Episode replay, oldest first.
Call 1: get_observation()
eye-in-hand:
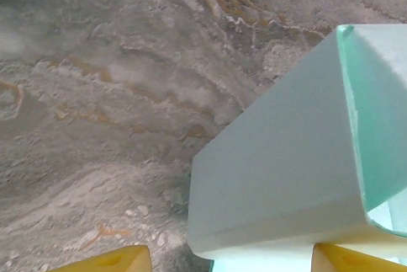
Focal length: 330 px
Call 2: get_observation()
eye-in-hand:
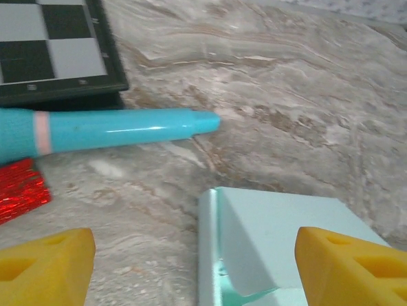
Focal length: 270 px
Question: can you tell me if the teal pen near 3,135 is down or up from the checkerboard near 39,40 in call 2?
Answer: down

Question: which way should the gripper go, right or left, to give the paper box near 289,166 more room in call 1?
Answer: left

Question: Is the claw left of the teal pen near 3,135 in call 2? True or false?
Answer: false

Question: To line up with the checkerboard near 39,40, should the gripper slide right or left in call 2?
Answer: left

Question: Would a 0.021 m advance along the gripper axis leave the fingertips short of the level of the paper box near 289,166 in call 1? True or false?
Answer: false

